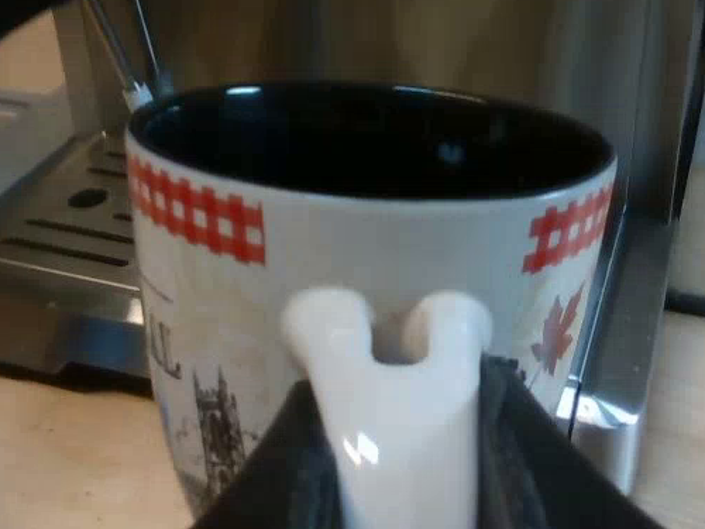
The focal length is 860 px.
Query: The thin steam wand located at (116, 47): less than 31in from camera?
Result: yep
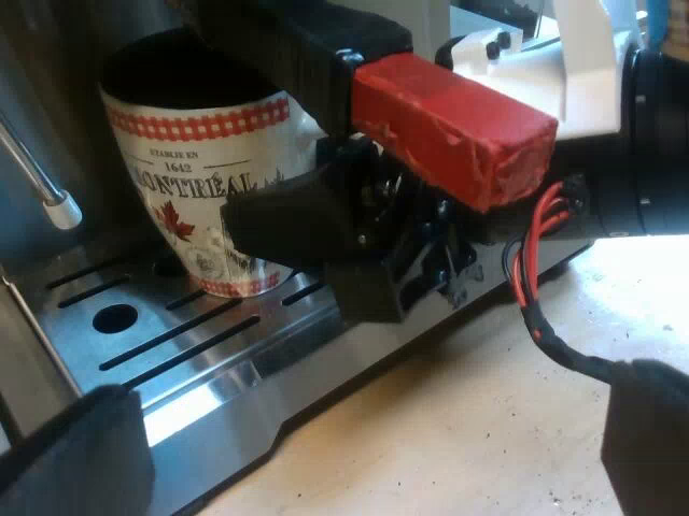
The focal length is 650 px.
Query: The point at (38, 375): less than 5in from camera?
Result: nope
